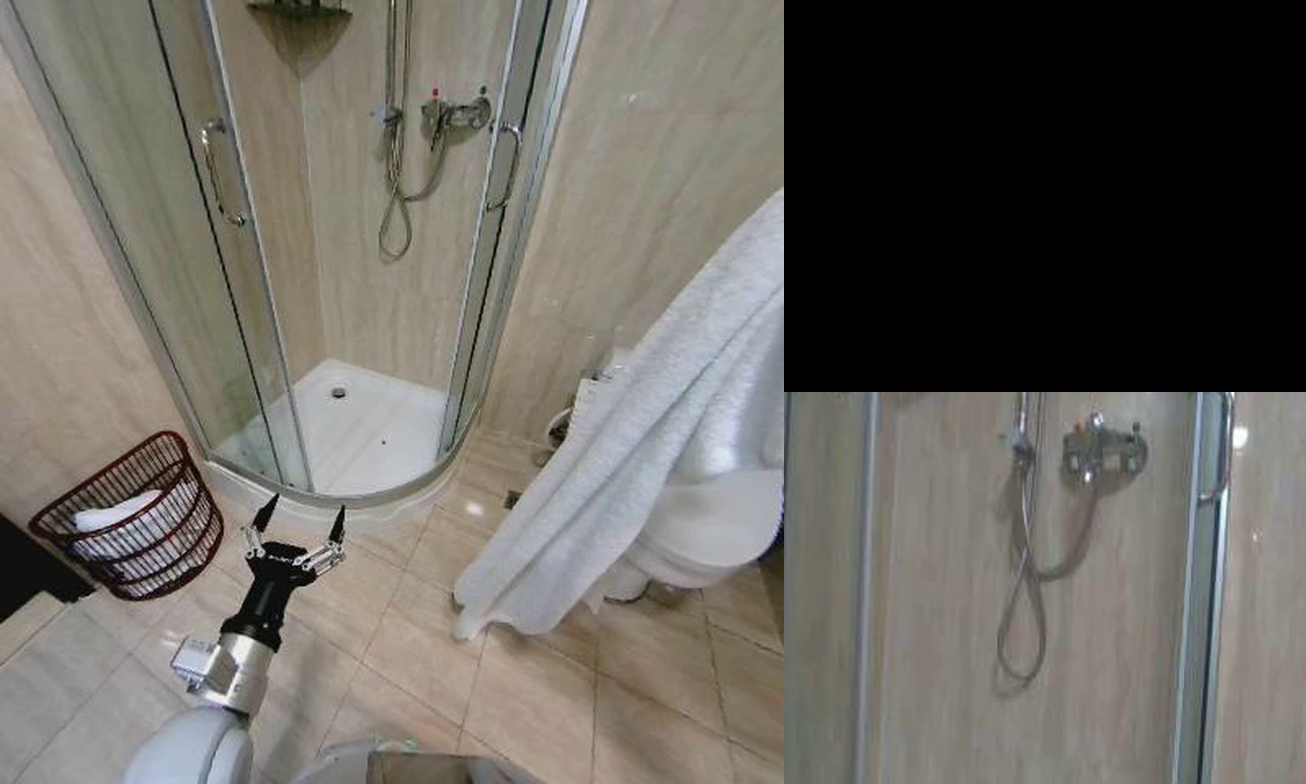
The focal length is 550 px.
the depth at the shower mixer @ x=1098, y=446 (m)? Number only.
1.36
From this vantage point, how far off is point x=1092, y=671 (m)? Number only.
1.37
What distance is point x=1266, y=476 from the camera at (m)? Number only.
1.32
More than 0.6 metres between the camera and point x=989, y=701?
yes
